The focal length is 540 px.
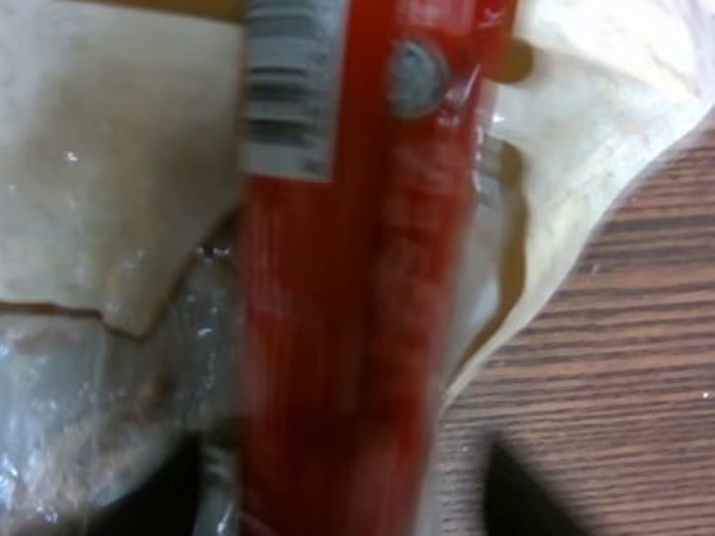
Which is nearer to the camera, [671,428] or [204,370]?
[204,370]

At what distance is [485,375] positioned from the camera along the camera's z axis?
0.121m

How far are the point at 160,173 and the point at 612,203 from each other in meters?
0.093

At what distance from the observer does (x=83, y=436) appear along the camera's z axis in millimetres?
109

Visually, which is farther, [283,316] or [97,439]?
[97,439]

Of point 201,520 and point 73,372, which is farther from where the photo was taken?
point 73,372

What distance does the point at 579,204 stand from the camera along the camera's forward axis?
0.112 m

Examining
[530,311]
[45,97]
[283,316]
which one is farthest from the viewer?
[530,311]

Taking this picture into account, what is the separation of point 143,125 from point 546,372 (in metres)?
0.100

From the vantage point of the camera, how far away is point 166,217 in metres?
0.103

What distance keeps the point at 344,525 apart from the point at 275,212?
0.155ft

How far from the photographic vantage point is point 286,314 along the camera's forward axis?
7.4 centimetres

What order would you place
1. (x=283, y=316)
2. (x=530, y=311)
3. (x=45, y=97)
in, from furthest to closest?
(x=530, y=311) → (x=45, y=97) → (x=283, y=316)

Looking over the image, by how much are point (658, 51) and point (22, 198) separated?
0.126 meters

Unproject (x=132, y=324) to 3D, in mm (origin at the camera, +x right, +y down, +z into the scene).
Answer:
(-45, 11, 106)

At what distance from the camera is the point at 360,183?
70 mm

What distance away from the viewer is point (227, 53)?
0.098m

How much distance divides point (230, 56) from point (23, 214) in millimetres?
49

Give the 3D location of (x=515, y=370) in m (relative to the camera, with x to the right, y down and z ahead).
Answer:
(0.036, 0.023, 0.122)

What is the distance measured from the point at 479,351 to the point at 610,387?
0.113 feet

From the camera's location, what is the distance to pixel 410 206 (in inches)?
2.82

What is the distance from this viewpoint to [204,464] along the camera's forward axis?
0.082 metres

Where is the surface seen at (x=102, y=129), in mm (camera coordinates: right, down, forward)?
(-48, -26, 98)
